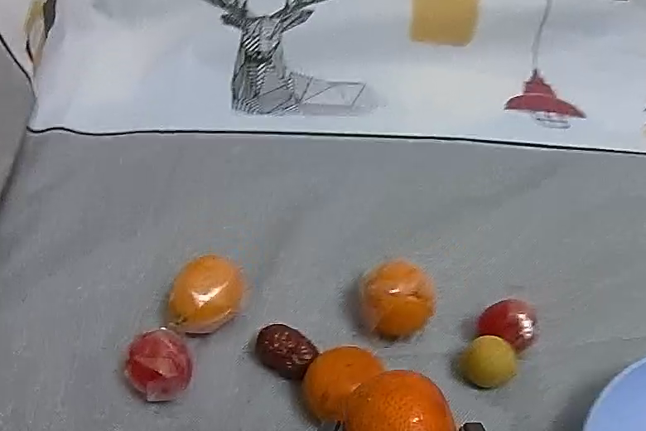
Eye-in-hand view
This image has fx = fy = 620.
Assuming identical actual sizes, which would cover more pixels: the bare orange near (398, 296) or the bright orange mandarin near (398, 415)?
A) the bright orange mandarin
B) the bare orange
A
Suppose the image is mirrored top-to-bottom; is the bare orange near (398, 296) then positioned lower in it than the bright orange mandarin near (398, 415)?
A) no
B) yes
B
